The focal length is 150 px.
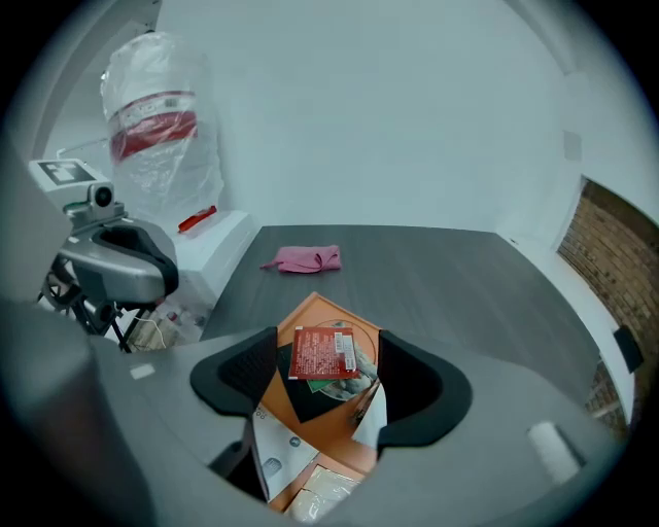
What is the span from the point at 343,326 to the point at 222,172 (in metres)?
0.562

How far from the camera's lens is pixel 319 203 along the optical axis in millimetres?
503

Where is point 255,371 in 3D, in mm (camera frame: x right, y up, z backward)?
(-35, -55, -61)

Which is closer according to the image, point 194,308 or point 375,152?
point 194,308

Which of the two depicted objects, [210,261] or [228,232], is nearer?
[210,261]

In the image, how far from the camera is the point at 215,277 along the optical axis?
278 millimetres

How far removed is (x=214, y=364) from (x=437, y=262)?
1.578 ft

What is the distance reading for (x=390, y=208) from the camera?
519mm

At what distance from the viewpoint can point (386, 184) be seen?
0.470 meters

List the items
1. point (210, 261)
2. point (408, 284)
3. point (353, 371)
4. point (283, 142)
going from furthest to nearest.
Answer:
point (283, 142), point (408, 284), point (210, 261), point (353, 371)

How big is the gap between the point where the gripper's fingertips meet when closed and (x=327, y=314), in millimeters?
82

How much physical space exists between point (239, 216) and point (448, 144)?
701 millimetres

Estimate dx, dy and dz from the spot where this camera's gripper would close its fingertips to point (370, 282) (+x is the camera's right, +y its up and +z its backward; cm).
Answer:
(9.5, -0.5, -22.2)

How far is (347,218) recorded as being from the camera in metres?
0.539

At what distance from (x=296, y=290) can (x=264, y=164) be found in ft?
1.284

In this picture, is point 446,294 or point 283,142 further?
point 283,142

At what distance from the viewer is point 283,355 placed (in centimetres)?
14.3

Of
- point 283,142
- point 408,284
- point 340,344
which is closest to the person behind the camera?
point 340,344

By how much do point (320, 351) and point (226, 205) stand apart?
22.20 inches

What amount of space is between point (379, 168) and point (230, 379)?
1.784 ft

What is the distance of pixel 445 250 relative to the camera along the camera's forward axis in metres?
0.431

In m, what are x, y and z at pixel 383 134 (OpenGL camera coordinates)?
(0.160, 0.357, -0.378)

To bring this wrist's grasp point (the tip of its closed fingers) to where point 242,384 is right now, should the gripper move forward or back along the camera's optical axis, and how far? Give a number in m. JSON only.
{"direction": "back", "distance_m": 0.057}

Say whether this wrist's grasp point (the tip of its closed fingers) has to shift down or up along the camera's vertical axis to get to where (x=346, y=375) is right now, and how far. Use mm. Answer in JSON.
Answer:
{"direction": "down", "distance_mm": 62}

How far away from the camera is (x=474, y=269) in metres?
0.359

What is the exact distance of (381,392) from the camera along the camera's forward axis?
11.0 cm

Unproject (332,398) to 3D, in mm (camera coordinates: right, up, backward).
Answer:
(3, -128, -111)
